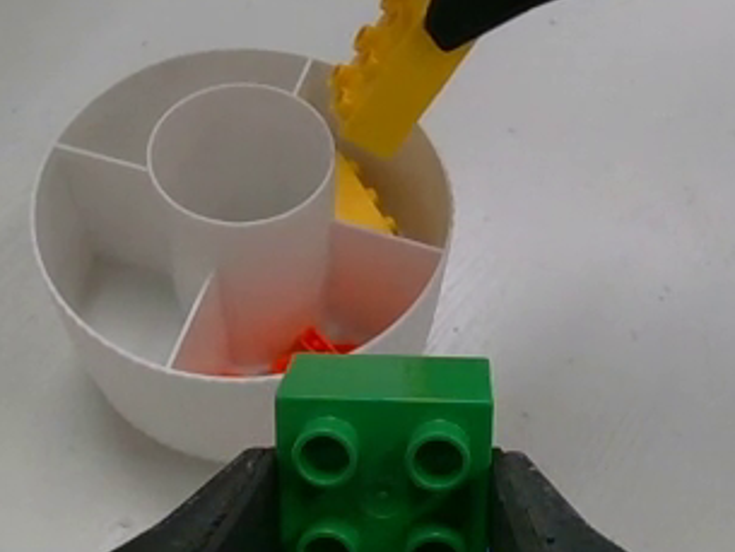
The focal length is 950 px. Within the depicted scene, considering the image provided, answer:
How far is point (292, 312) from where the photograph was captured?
14.03 inches

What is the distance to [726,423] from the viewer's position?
0.405m

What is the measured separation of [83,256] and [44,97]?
13.9 centimetres

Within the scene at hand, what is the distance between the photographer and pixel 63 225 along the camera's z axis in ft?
1.187

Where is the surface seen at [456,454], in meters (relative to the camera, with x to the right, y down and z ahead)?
(0.013, 0.026, 0.134)

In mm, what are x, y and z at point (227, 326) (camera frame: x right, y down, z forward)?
(-51, 19, 349)

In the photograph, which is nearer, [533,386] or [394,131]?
[394,131]

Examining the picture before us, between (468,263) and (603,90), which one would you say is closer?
(468,263)

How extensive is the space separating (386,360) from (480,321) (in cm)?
28.4

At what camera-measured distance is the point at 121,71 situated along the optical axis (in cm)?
50.3

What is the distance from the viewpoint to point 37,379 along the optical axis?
401 mm

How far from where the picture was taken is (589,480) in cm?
38.6

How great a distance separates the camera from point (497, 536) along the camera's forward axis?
0.124 m

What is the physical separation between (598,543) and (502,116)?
1.372 feet

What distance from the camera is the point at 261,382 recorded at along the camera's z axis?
30.2 cm

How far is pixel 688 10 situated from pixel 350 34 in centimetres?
19.9

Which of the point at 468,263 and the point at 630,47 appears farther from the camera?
the point at 630,47

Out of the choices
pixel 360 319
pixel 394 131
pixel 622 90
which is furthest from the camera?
pixel 622 90

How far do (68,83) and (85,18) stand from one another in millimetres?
48

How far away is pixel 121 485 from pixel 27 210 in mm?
148

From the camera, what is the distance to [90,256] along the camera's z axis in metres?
0.393

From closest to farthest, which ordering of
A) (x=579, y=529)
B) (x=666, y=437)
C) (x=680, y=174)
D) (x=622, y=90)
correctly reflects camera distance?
(x=579, y=529) → (x=666, y=437) → (x=680, y=174) → (x=622, y=90)

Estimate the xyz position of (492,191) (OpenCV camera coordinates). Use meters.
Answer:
(0.062, -0.041, 0.471)
